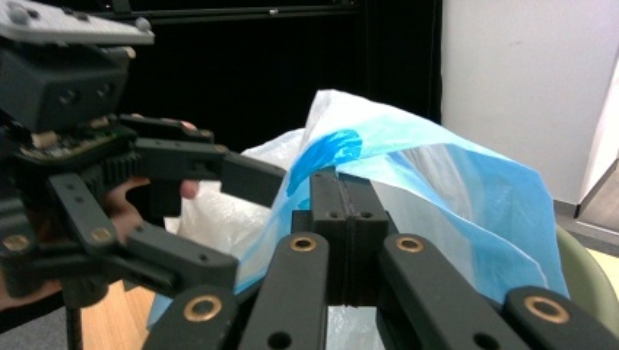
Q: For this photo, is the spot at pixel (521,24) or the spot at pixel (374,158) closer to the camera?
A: The spot at pixel (374,158) is closer to the camera.
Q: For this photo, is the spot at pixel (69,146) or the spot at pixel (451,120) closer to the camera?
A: The spot at pixel (69,146) is closer to the camera.
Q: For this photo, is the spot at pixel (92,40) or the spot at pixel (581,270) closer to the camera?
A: The spot at pixel (92,40) is closer to the camera.
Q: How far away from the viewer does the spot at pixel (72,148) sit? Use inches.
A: Maybe 5.5 in.
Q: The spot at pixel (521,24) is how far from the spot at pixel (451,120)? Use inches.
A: ~21.6 in
